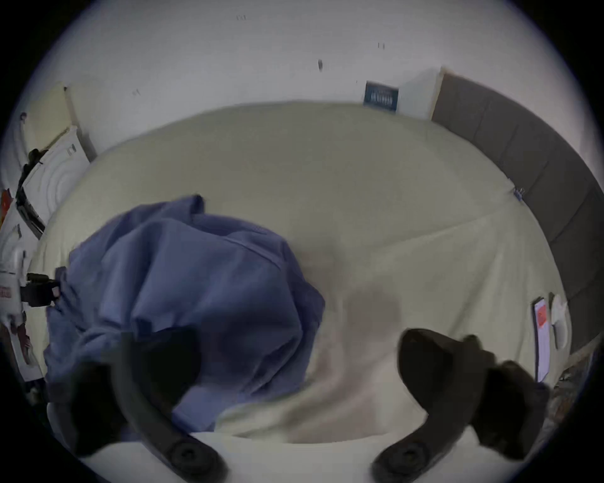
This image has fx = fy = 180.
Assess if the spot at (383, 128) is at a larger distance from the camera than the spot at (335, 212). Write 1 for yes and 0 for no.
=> 1
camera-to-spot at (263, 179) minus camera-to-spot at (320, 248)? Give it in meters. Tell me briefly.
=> 0.070 meters, approximately.
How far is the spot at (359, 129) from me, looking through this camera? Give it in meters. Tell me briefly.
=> That's 0.363 meters.
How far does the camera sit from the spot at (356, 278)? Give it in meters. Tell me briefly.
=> Estimated at 0.149 meters.
